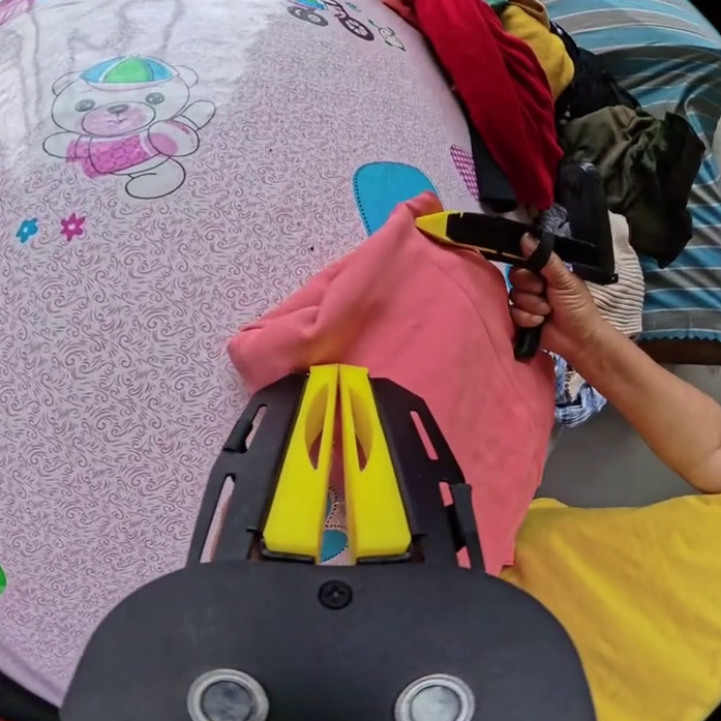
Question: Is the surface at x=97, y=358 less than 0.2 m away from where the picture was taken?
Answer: yes

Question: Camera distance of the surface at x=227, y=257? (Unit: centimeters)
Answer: Estimated at 16.6 cm.

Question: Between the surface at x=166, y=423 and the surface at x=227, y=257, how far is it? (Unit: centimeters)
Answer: I'd say 10.9 cm.

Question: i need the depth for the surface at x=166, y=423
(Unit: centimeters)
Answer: Roughly 14.3 cm from the viewpoint.

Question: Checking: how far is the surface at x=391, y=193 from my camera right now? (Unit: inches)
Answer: Roughly 10.1 in from the viewpoint.

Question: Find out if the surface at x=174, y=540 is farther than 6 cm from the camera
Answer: yes

